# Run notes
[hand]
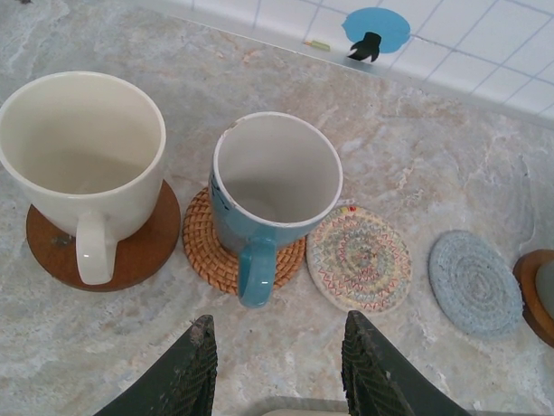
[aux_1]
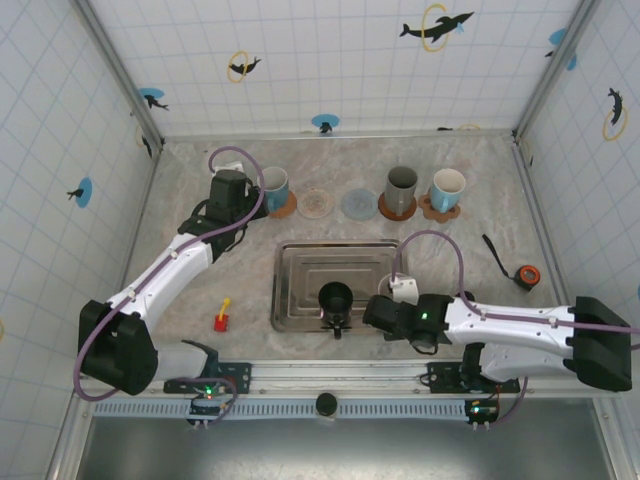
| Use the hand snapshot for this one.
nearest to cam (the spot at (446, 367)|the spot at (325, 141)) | spot at (325, 141) |
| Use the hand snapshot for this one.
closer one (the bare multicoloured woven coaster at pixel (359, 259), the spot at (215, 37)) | bare multicoloured woven coaster at pixel (359, 259) |
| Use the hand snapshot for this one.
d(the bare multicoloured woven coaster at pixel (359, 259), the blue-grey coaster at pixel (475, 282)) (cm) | 13 |
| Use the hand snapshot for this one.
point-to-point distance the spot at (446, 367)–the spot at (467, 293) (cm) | 8 |
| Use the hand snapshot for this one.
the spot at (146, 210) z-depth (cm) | 23 |
